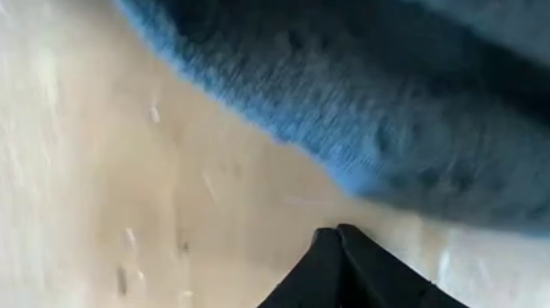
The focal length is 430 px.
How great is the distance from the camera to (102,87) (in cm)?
8.4

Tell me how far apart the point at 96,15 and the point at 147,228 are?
4.2 cm

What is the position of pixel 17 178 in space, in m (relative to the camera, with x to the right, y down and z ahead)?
(-0.050, 0.005, 0.086)

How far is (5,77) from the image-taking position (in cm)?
8.2

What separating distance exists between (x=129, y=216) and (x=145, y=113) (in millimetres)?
21

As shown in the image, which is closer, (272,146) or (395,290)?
(395,290)

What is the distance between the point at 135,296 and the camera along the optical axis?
9.3cm

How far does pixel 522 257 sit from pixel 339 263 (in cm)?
4.9

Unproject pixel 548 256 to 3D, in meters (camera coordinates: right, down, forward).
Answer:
(0.066, 0.025, 0.097)

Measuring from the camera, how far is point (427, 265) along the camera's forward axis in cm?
9.6

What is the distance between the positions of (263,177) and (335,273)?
0.99 inches

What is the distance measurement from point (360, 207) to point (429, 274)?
2.4 centimetres

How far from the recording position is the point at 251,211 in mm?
91

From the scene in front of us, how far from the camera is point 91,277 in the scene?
0.091 meters

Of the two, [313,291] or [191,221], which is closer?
[313,291]

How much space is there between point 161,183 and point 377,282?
0.047 m

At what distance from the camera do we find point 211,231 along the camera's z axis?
0.091 meters

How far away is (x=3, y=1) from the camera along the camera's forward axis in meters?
0.080

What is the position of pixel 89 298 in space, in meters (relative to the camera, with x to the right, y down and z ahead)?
(-0.039, 0.031, 0.092)

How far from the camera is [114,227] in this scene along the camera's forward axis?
0.292 ft
